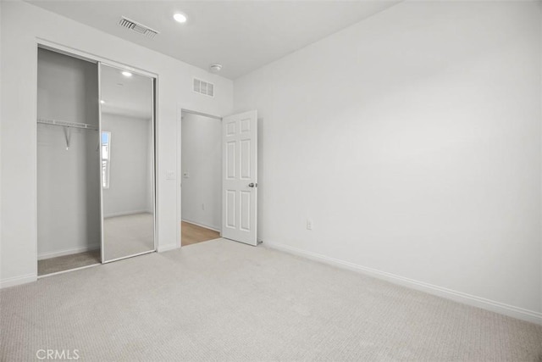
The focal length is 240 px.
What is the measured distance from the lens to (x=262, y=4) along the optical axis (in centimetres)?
247

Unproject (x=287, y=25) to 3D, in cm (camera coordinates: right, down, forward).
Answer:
(19, -179, 281)

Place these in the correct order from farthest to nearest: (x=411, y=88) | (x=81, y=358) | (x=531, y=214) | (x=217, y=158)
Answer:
(x=217, y=158) > (x=411, y=88) > (x=531, y=214) > (x=81, y=358)

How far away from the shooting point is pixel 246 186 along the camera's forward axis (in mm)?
3883

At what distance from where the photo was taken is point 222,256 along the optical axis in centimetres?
330

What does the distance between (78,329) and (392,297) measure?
2.52 meters

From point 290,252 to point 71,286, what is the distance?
8.15 feet

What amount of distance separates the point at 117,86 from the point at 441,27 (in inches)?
144

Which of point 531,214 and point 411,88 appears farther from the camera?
point 411,88

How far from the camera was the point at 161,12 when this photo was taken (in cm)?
257

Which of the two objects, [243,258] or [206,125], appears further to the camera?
[206,125]

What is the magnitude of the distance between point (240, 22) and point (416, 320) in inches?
131

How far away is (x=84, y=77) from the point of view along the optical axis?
3484mm

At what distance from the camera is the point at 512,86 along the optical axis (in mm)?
1918

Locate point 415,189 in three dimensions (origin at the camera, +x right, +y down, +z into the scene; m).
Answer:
(1.41, 0.08, 2.39)

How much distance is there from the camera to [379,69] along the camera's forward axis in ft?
8.59

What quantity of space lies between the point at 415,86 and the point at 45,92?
14.5 ft

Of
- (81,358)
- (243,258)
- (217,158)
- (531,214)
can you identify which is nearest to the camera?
(81,358)

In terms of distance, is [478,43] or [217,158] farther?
[217,158]

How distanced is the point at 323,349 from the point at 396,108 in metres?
2.25

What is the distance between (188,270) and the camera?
9.27 ft

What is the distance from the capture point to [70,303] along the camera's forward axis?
2.09 meters

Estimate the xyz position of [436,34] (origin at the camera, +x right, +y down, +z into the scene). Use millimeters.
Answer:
(1519, -1344, 2244)
